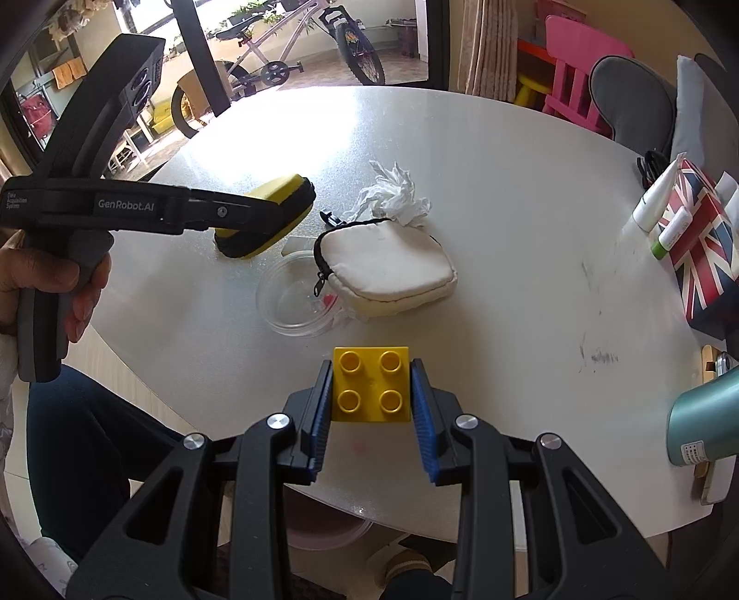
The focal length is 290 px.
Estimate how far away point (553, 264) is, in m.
0.192
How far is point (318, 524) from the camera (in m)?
0.387
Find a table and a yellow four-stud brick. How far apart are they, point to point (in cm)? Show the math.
Table: at (508, 208), depth ≈ 22.5 cm
Yellow four-stud brick: at (372, 393), depth ≈ 10.7 cm
Gap in the image plane ≈ 17.1 cm
Depth gap = 22.5 - 10.7 = 11.8 cm
Straight-line distance = √(gap in the image plane² + depth gap²) = √(17.1² + 11.8²) = 20.8 cm
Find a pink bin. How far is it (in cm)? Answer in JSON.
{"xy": [324, 531], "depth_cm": 35.5}
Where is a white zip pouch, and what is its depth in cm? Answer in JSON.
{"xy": [388, 268], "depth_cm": 16.5}
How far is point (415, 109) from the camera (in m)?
0.333
